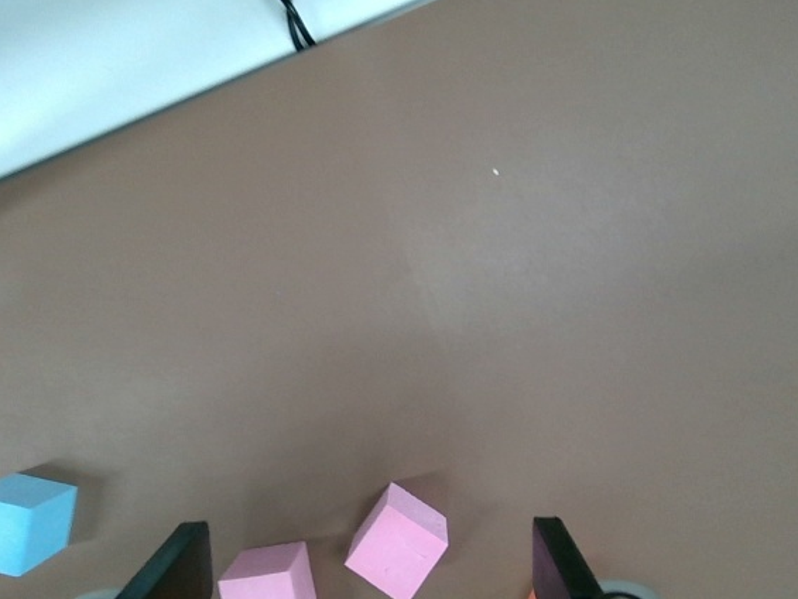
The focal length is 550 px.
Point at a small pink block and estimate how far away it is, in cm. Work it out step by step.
Position in the image: (400, 540)
Opposite edges: (371, 584), (426, 504)
Apparent size = √((426 - 371)² + (584 - 504)²) = 97 px
Real size ≈ 7.8 cm
Depth = focal length · real size / apparent size = 550 · 7.8 / 97 = 44.2 cm
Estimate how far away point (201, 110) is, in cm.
48.9
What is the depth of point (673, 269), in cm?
47.5
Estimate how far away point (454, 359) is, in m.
0.486
